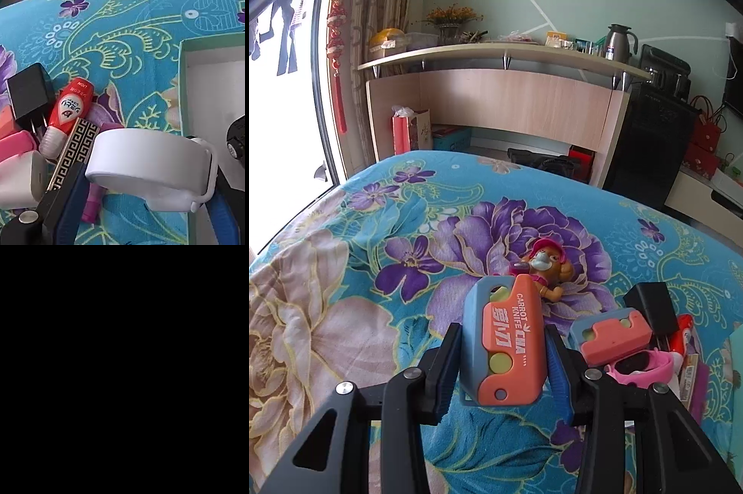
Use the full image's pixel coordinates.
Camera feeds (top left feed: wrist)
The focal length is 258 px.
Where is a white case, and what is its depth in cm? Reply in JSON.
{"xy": [148, 164], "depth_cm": 8.7}
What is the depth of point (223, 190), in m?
0.09
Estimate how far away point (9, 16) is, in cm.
36.2
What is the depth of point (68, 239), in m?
0.08
